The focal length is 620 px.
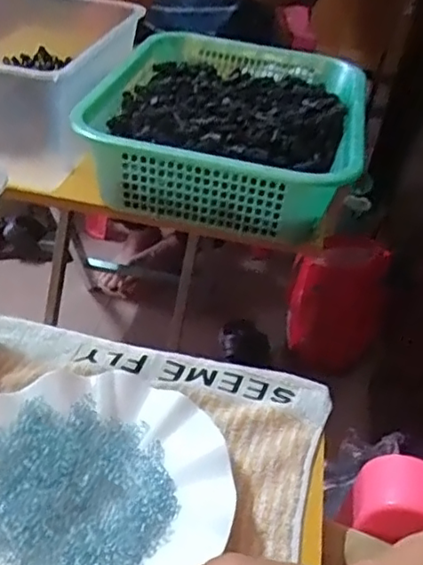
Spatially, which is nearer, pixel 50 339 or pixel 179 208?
pixel 50 339

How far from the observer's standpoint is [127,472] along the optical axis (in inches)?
15.49

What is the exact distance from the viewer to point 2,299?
1.446 metres

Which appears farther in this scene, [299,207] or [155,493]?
[299,207]

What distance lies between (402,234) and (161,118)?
33.45 inches

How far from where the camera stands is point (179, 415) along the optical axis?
1.394 feet

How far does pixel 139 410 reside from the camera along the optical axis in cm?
43.2

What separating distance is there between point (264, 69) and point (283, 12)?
0.565m

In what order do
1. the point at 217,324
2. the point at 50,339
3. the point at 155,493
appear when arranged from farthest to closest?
the point at 217,324
the point at 50,339
the point at 155,493

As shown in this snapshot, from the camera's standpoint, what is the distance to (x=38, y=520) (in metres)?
0.357

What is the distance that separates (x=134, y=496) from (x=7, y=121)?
557 mm

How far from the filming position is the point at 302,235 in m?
0.668

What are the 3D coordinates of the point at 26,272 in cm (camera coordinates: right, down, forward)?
(-43.9, -2.3, 145.3)

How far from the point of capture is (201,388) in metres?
0.476

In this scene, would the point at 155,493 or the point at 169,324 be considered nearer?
the point at 155,493

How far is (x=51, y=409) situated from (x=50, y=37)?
2.019ft

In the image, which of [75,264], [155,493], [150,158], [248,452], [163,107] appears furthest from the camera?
[75,264]

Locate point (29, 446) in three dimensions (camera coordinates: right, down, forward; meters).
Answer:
(-0.118, 0.106, 0.392)

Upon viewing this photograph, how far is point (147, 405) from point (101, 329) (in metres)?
1.007

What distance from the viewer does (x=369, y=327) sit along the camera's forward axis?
4.062 ft

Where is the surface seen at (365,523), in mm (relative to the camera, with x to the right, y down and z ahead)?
(108, 169, 429)

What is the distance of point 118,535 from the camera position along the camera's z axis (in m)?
0.357

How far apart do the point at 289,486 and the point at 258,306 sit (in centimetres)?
110.6
